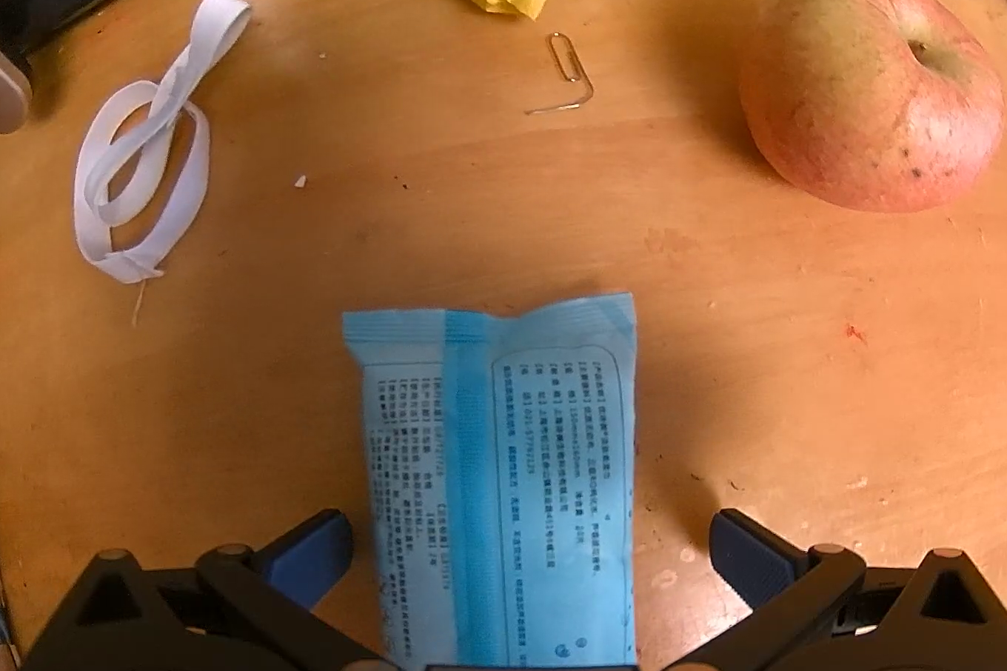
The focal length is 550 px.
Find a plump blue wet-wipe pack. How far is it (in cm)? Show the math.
Position in the image: (497, 426)
Edge pixels: (371, 496), (632, 478)
Span in the image = √((632 - 371)² + (496 - 478)²) = 262 px
Physical span ≈ 6.4 cm
Depth = focal length × physical span / span in the image = 550 × 6.4 / 262 = 13.4 cm
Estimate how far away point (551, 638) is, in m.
0.124
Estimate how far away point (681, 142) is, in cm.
15.3
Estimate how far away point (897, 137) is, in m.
0.093
